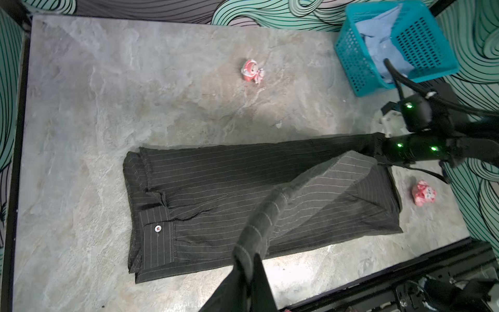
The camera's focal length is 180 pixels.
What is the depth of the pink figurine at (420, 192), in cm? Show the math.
Real size ~ 5.6 cm
Edge pixels: (413, 195), (433, 189)
Size in the image = sqrt((433 - 413)**2 + (195 - 189)**2) = 21 px
Depth = focal length * real size / size in the image = 180 * 5.6 / 21 = 48.0 cm
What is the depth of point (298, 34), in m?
0.58
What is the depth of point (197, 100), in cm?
44.6
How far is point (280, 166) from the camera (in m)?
0.43
